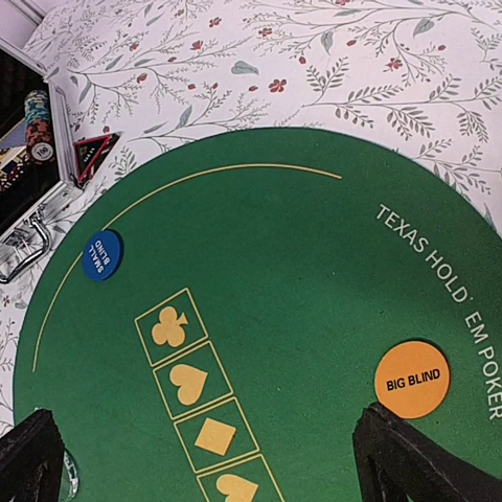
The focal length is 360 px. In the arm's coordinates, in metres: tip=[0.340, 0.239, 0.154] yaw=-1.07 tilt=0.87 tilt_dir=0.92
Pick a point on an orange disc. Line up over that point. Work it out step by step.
Orange disc: at (412, 381)
Where the gripper would land: (303, 391)
Error right in the picture ≈ 0.071 m
Error up in the picture ≈ -0.001 m
Picture right, in the arm's axes = (cos(yaw), sin(yaw)) = (cos(-1.07), sin(-1.07)) = (0.480, -0.877)
Picture up, in the arm's axes = (-sin(yaw), cos(yaw)) = (0.877, 0.480)
Move = error right * picture right + error up * picture up = 0.071 * (0.480, -0.877) + (-0.001) * (0.877, 0.480) = (0.033, -0.063) m
Target = tip + move = (0.340, 0.239) + (0.033, -0.063) = (0.373, 0.176) m
Distance to move = sqrt(0.033^2 + (-0.063)^2) = 0.071 m
Already lined up (within 0.02 m)? 0.071 >= 0.02, so no
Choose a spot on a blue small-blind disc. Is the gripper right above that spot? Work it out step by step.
Blue small-blind disc: at (103, 253)
Where the gripper would land: (303, 391)
Error right in the picture ≈ -0.170 m
Error up in the picture ≈ 0.121 m
Picture right, in the arm's axes = (cos(yaw), sin(yaw)) = (cos(-1.07), sin(-1.07)) = (0.480, -0.877)
Picture up, in the arm's axes = (-sin(yaw), cos(yaw)) = (0.877, 0.480)
Move = error right * picture right + error up * picture up = -0.170 * (0.480, -0.877) + 0.121 * (0.877, 0.480) = (0.025, 0.207) m
Target = tip + move = (0.340, 0.239) + (0.025, 0.207) = (0.365, 0.446) m
Distance to move = sqrt(0.025^2 + 0.207^2) = 0.209 m
Lined up (within 0.02 m)? 0.209 >= 0.02, so no
